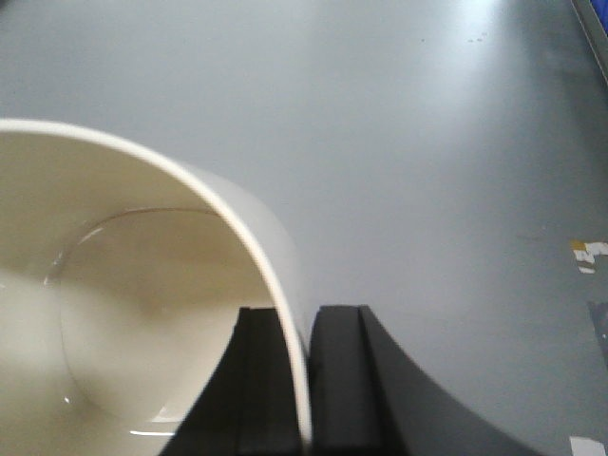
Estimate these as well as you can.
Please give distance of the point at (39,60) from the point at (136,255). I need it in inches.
My estimate is 51.2 in.
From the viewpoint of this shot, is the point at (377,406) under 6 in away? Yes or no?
yes
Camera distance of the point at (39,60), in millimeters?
Somewhere near 1228 mm.
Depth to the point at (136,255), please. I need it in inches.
I'd estimate 6.5 in.
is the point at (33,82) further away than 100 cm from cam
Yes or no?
yes
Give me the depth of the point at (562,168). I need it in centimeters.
Looks like 145.6 cm.
